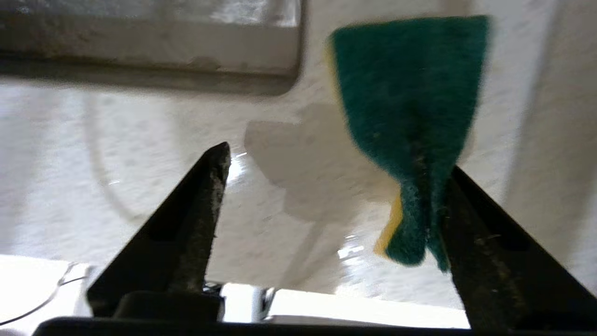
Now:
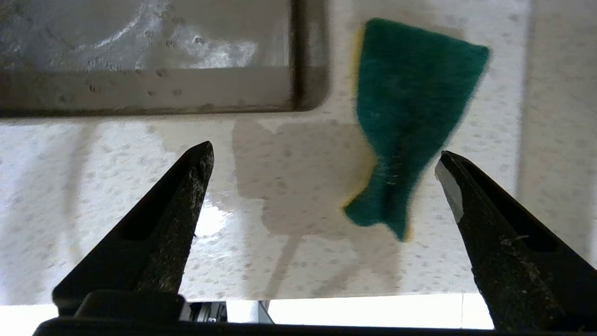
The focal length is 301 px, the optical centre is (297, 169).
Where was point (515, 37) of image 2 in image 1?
[538, 27]
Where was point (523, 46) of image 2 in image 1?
[545, 41]
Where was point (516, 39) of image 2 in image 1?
[538, 30]
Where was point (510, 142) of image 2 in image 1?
[505, 155]
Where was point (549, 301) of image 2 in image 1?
on the gripper
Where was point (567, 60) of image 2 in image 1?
out of view
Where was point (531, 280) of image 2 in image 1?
on the gripper
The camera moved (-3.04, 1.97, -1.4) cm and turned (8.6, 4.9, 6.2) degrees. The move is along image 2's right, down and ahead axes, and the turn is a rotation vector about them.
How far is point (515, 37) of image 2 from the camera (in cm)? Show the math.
In image 1: (538, 27)
Lens distortion: too large to triangulate
Estimated depth ≈ 15.7 cm
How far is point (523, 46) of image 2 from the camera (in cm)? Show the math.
In image 1: (545, 41)
Lens distortion: too large to triangulate
Estimated depth ≈ 15.8 cm
